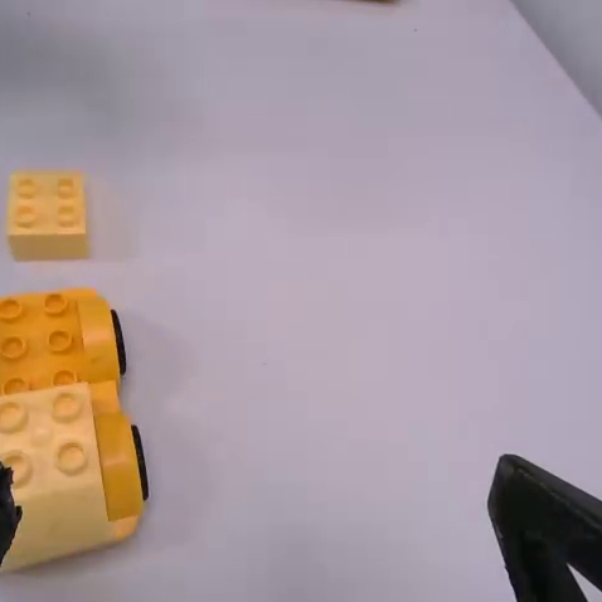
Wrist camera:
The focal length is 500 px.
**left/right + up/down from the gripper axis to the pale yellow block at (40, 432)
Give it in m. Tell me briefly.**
Go 0.064 meters left and 0.028 meters down.

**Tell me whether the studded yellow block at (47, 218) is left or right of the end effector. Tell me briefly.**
Easy: left.

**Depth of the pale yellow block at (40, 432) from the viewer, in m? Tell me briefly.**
It's roughly 0.150 meters from the lens.

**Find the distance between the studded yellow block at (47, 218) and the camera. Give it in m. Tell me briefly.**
Roughly 0.213 meters.

